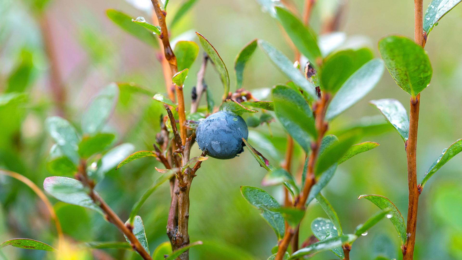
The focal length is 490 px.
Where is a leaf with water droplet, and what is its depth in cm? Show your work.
Pixel: (406, 63)
Edges: (387, 37), (424, 88)
Size in the image = √((424 − 387)² + (88 − 37)²) = 63 px
True size ≈ 1.0 cm
Depth = focal length × true size / size in the image = 490 × 1.0 / 63 = 7.8 cm
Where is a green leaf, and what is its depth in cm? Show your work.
Pixel: (294, 114)
Edges: (278, 84), (309, 150)
Size in the image = √((309 − 278)² + (150 − 84)²) = 73 px
True size ≈ 1.1 cm
Depth = focal length × true size / size in the image = 490 × 1.1 / 73 = 7.4 cm
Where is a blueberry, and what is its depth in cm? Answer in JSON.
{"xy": [222, 134], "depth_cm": 9.2}
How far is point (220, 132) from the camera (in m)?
0.092
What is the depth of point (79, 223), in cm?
12.7
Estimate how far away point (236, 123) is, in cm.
9.5
